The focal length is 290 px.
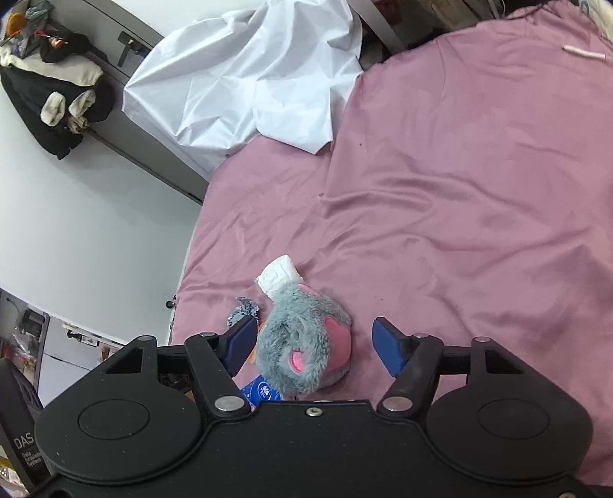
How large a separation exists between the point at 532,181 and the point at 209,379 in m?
0.259

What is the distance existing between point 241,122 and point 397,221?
1.558 ft

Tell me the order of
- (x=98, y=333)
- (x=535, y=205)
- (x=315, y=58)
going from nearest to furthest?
1. (x=535, y=205)
2. (x=315, y=58)
3. (x=98, y=333)

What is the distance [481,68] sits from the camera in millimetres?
259

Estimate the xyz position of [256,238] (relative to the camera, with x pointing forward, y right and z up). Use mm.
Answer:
(414, -84, 20)

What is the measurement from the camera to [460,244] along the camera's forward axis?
20.5 centimetres

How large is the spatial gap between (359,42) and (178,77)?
0.480m

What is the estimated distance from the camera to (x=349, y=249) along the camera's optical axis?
290mm

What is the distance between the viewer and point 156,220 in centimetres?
139.5

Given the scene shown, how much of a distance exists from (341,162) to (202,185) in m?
1.376

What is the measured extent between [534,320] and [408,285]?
108mm

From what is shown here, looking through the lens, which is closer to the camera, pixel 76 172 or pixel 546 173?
pixel 546 173

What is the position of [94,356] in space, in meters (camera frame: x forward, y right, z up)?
(1.728, -1.802, -0.851)

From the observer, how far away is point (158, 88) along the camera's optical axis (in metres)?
0.581

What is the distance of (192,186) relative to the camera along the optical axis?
1.520 m

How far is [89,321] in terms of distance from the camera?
99.0 centimetres

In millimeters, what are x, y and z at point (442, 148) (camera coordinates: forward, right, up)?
(259, 132, 106)

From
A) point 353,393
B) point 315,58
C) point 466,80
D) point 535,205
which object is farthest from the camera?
point 315,58

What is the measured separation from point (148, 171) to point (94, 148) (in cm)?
37.1

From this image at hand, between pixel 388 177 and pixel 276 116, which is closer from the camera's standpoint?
pixel 388 177

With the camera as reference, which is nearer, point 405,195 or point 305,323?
point 305,323

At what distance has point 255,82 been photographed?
0.566 m

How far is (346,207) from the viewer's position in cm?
31.7
